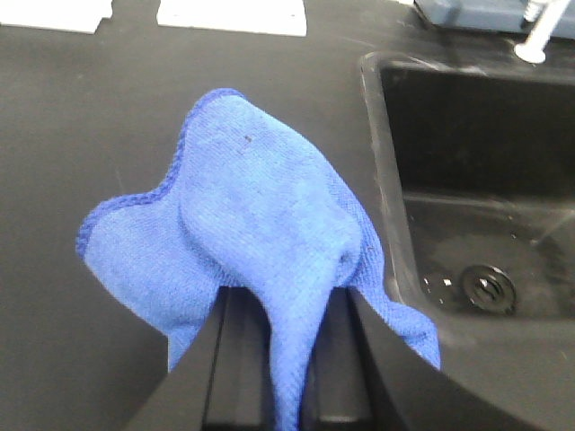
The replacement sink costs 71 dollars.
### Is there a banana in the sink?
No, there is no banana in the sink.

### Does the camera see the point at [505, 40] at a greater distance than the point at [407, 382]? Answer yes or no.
Yes

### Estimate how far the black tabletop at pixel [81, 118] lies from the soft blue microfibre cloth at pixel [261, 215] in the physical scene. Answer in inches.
18.2 in

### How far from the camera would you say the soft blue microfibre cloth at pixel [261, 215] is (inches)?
4.8 in

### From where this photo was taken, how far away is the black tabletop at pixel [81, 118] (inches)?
20.2 in

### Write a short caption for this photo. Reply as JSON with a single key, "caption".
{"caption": "A gripper and a blue cloth over a dark countertop beside a black sink"}

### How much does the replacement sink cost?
The replacement sink costs 71 dollars.

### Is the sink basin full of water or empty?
Empty of standing water

